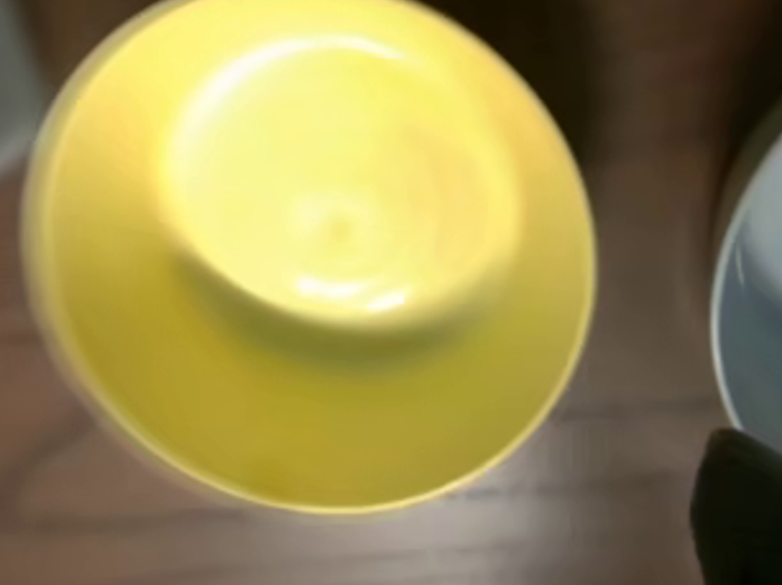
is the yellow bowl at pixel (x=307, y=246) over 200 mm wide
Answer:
no
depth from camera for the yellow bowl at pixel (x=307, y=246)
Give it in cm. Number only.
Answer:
21.8
